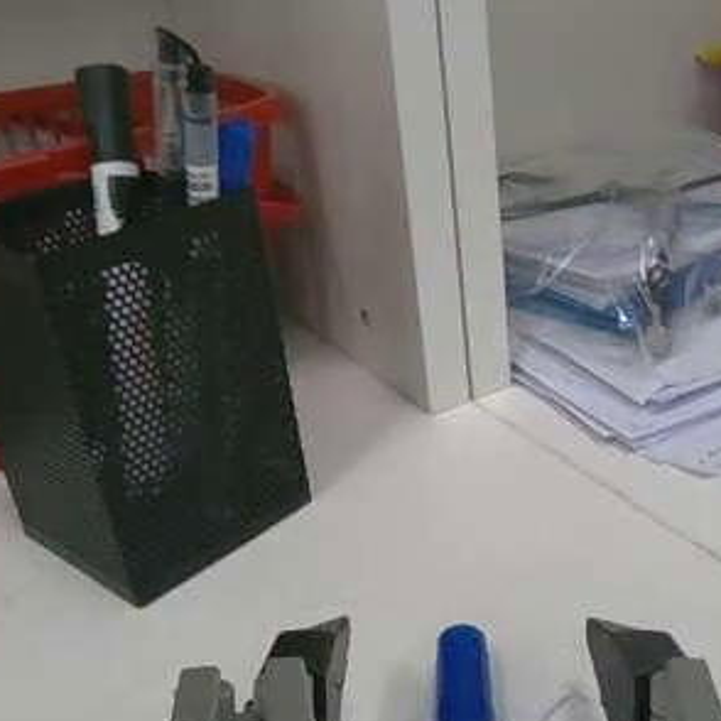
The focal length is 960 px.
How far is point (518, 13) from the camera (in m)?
0.60
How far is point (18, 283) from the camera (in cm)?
24.5
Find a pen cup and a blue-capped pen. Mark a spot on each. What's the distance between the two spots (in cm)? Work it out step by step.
Pen cup: at (128, 391), depth ~ 26.3 cm
Blue-capped pen: at (459, 675), depth ~ 22.7 cm
Difference across the image ~ 11.3 cm
Depth difference = 26.3 - 22.7 = 3.6 cm
Distance = sqrt(difference across the image**2 + depth difference**2) = sqrt(11.3**2 + 3.6**2) = 11.9 cm
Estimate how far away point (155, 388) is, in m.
0.27
